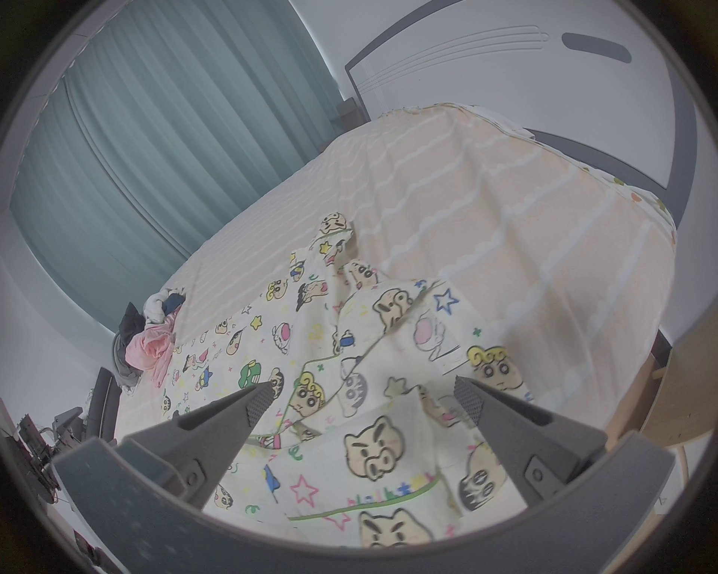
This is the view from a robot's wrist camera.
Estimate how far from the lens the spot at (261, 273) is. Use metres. 0.409 m.
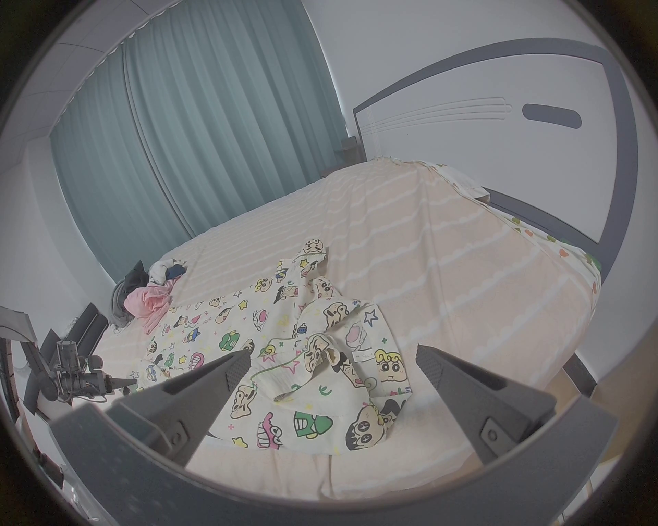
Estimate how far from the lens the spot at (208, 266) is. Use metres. 0.655 m.
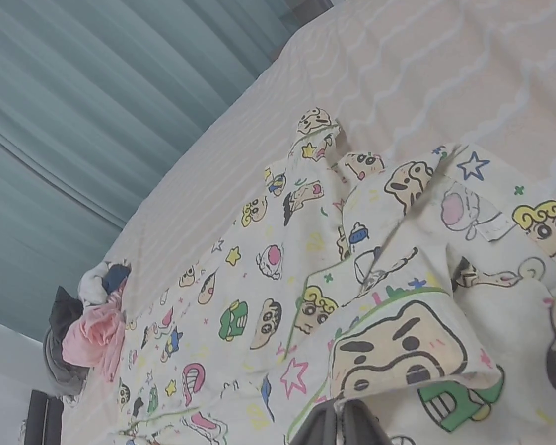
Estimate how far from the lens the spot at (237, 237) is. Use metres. 0.343 m.
